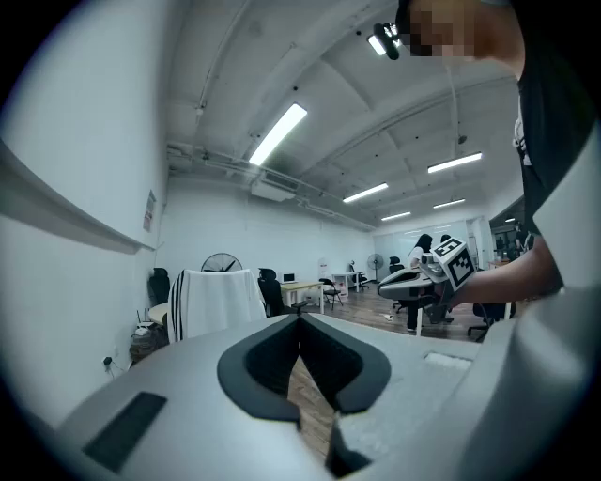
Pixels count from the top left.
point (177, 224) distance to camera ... 2.2 m.
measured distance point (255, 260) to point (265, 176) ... 1.9 m.
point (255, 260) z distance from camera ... 3.2 m.
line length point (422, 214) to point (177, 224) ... 8.2 m.
